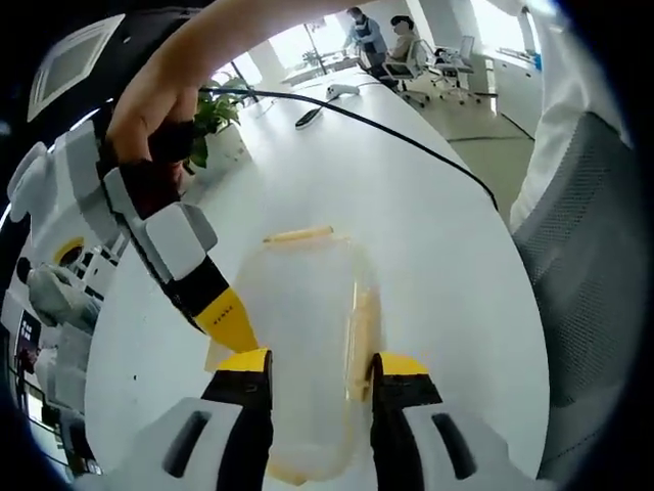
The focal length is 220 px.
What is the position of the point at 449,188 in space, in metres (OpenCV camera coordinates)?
(0.163, -0.083, 0.239)

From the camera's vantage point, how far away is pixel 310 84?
1138 mm

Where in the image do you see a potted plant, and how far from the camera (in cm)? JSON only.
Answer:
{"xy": [216, 114], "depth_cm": 46.1}

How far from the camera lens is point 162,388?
0.215m

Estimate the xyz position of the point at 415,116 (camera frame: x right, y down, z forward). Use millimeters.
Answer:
(205, -307, 384)

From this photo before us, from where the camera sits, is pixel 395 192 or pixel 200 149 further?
pixel 200 149

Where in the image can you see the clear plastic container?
[307,296]

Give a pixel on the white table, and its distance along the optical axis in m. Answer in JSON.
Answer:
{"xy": [439, 224], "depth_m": 0.217}

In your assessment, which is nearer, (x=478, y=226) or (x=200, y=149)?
(x=478, y=226)

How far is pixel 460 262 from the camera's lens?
18.4 centimetres

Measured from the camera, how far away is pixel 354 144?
15.08 inches

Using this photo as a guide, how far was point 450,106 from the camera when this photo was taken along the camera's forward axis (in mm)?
2038

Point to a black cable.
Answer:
(387, 129)

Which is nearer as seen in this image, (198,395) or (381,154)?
(198,395)

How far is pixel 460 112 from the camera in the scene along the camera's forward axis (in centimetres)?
190.3

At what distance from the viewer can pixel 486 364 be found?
123 millimetres

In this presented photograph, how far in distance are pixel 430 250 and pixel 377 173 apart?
15.7cm

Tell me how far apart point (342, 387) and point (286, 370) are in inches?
2.32

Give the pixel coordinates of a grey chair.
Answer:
(594, 276)

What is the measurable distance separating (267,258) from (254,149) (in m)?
0.464

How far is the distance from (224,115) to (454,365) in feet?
2.390

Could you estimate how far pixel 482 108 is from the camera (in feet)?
5.988
